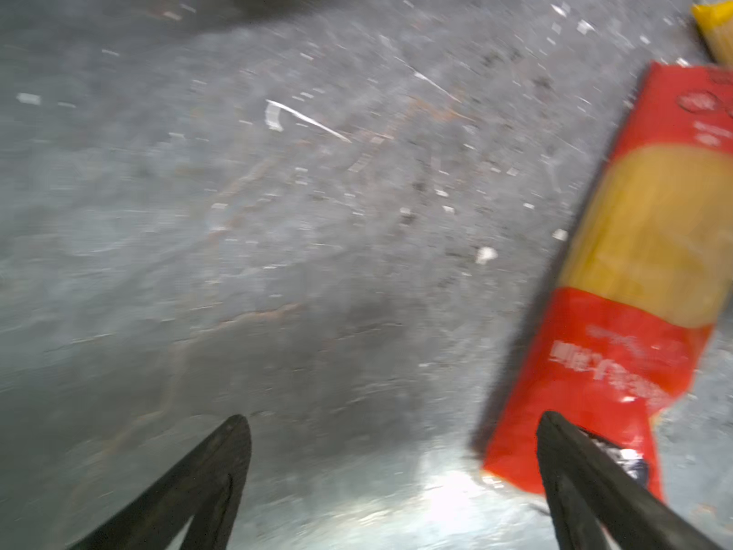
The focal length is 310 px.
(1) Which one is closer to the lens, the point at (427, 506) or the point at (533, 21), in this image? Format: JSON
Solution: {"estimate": "point at (427, 506)"}
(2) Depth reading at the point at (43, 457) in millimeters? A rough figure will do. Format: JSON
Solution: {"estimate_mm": 208}
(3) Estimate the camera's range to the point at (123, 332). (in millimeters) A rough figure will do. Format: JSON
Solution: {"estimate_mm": 219}
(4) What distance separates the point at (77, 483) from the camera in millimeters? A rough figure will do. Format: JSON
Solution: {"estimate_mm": 203}
